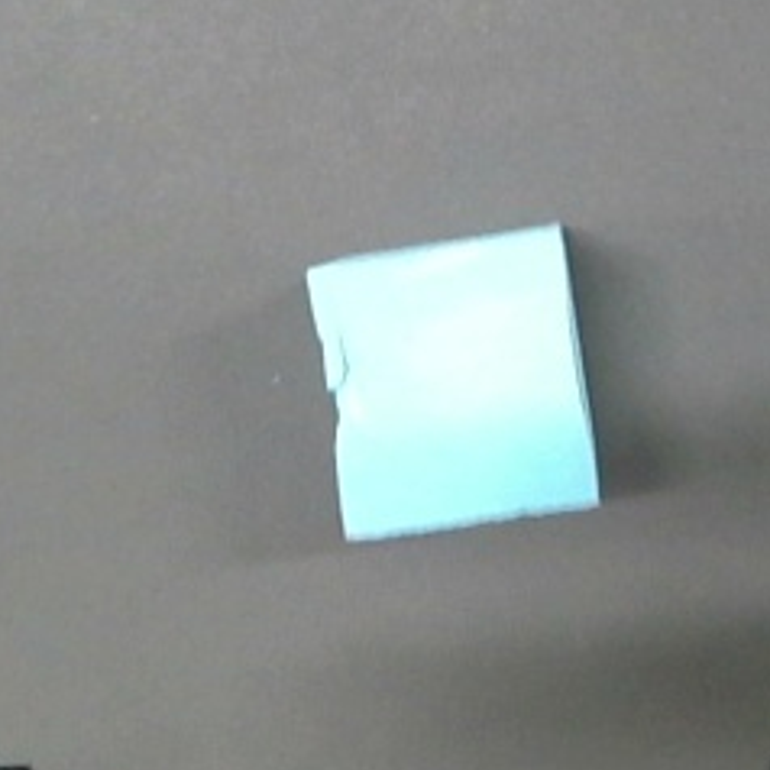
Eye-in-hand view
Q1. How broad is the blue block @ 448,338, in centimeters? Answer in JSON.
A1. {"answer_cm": 5.4}

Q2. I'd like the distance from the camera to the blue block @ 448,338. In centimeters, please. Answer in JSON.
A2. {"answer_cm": 27.0}

